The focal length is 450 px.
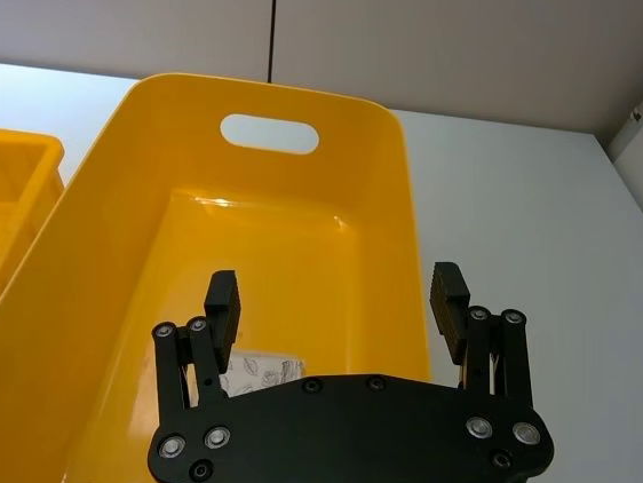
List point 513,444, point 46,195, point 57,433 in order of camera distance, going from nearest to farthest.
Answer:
point 513,444 → point 57,433 → point 46,195

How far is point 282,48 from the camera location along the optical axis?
1.592 feet

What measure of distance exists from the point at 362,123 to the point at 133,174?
0.570ft

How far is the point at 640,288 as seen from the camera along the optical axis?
16.00 inches

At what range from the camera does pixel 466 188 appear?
1.508 ft

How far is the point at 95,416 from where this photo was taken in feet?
0.924

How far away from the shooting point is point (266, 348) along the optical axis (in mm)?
326

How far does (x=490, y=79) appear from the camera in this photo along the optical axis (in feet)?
1.629

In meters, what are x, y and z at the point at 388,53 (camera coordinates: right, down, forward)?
(0.072, -0.203, 0.481)

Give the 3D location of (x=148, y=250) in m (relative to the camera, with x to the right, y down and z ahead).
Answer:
(-0.139, 0.007, 0.359)

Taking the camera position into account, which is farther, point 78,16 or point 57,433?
point 78,16

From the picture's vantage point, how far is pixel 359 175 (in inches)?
14.80

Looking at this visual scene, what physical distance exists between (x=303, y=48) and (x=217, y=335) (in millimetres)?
410

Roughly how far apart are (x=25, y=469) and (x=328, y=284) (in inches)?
8.94

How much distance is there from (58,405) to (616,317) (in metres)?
0.421

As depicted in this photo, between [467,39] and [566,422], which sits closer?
[566,422]

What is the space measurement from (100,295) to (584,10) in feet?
1.629

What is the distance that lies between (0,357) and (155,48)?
0.398 metres

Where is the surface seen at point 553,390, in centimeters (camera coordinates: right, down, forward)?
(17.1, 11.1, 33.2)

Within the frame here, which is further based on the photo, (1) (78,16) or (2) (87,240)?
(1) (78,16)

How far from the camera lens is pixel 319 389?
4.82 inches

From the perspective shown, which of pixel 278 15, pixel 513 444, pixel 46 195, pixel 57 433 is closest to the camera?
pixel 513 444

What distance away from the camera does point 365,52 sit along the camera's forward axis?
483 mm
